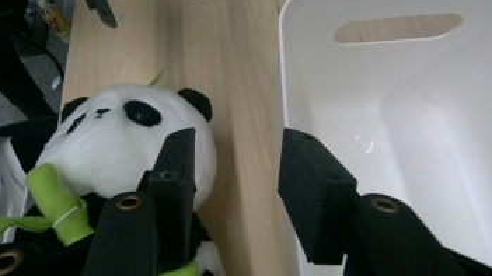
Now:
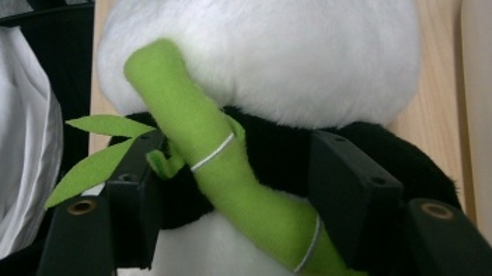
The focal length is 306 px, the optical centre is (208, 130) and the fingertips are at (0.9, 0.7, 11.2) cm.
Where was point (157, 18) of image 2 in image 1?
[56, 151]
